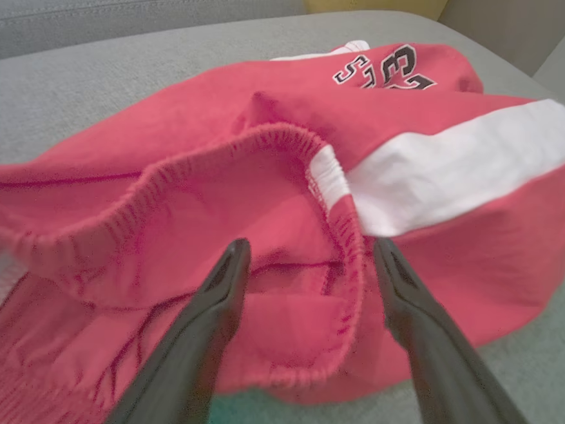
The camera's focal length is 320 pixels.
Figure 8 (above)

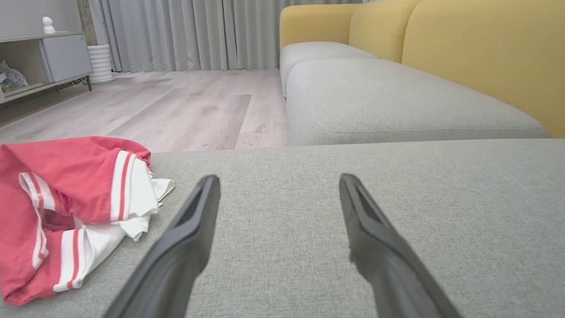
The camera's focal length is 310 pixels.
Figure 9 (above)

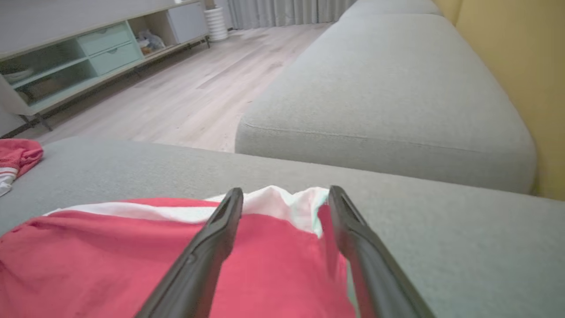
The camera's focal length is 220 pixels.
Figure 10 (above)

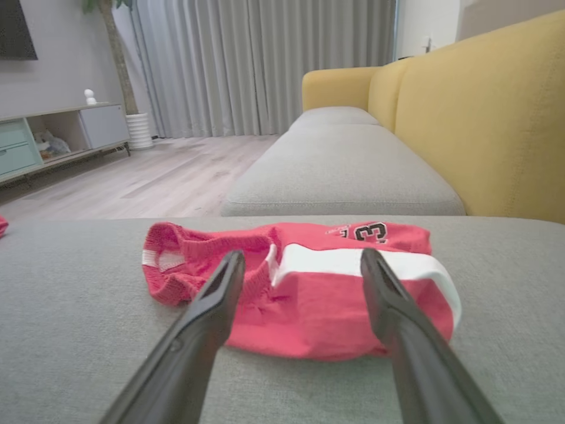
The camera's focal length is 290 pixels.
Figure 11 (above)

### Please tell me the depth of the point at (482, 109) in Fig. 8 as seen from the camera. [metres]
0.123

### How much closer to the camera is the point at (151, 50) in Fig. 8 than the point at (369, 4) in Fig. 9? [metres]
2.067

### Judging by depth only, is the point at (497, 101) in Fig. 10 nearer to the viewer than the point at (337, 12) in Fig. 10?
Yes.

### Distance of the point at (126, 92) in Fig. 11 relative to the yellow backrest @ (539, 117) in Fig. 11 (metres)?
3.563

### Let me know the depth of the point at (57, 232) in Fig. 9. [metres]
0.257

